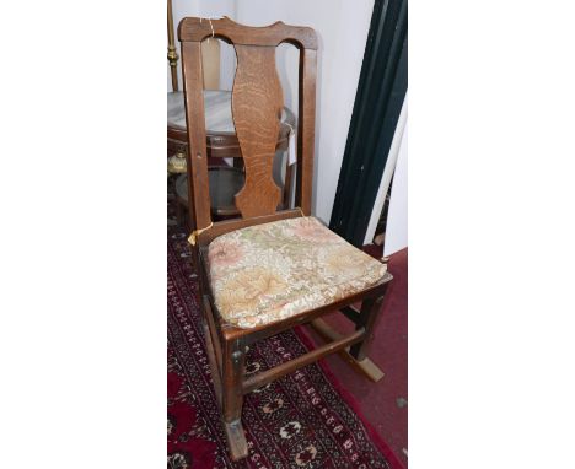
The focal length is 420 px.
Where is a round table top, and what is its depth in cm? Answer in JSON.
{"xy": [211, 112], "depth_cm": 147.3}
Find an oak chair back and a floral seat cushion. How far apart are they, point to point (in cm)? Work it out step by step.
Oak chair back: pixel (250, 113), depth: about 106.6 cm
Floral seat cushion: pixel (285, 270), depth: about 99.3 cm
Gap across the image: about 39.9 cm
Depth gap = 106.6 - 99.3 = 7.3 cm
Distance = sqrt(gap across the image^2 + depth gap^2) = sqrt(39.9^2 + 7.3^2) = 40.6 cm
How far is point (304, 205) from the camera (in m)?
1.24
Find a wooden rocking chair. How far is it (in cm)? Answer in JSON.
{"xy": [267, 238], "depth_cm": 110.2}
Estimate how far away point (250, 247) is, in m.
1.06
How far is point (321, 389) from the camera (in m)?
1.21
